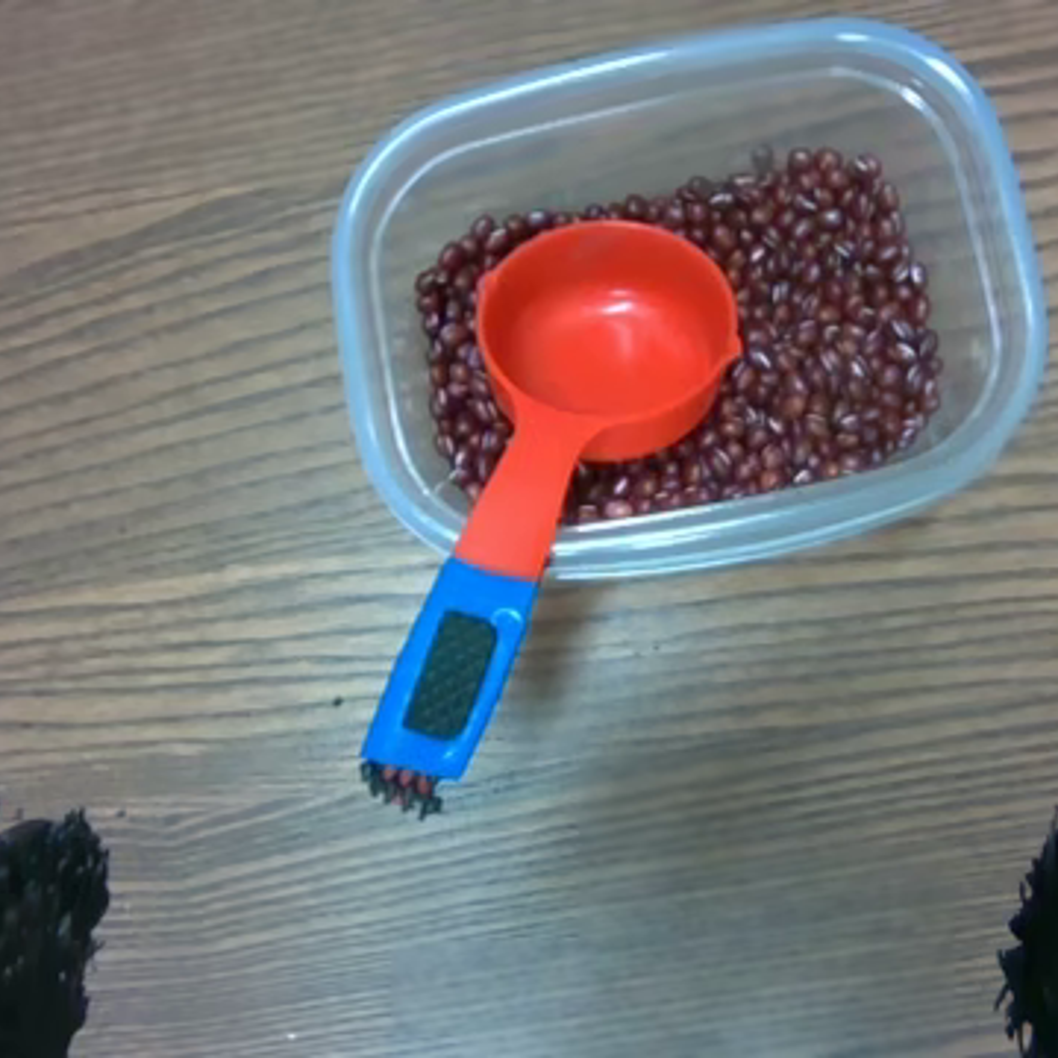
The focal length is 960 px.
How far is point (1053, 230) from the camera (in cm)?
28.4
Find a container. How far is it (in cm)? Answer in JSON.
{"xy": [609, 127], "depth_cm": 23.6}
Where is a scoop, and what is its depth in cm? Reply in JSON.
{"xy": [609, 339], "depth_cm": 26.1}
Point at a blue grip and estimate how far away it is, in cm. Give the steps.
Location: (477, 606)
Opposite edges: (412, 767), (490, 573)
Size in pixels = sqrt((490 - 412)**2 + (767 - 573)**2) = 209 px
True size ~ 4.3 cm
Distance = focal length * true size / size in pixels = 960 * 4.3 / 209 = 19.8 cm
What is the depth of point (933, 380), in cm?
24.5
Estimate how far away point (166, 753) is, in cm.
29.2
